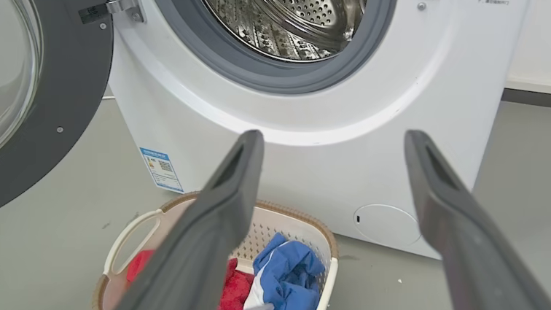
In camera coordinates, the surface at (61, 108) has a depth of 52cm.
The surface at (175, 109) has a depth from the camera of 63cm.
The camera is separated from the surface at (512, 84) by 91cm.
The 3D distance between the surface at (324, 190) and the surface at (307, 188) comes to 3cm.
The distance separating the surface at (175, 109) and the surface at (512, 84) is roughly 88cm.
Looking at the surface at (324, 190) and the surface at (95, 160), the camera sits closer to the surface at (324, 190).
